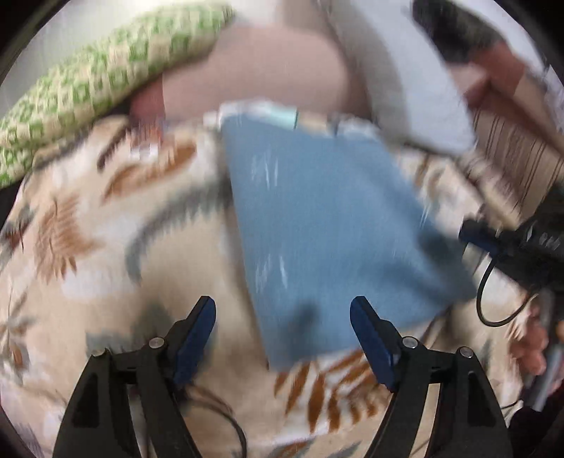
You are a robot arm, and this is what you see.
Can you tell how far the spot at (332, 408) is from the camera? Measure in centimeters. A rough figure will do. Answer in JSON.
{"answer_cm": 15}
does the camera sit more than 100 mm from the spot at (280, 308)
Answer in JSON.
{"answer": true}
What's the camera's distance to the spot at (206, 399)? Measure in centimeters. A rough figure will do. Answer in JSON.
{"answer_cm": 14}
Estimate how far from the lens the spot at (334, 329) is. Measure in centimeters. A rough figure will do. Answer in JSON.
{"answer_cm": 18}
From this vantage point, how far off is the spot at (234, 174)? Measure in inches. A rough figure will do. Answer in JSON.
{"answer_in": 9}
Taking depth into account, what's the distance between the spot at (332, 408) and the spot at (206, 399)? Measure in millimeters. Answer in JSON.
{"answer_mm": 109}
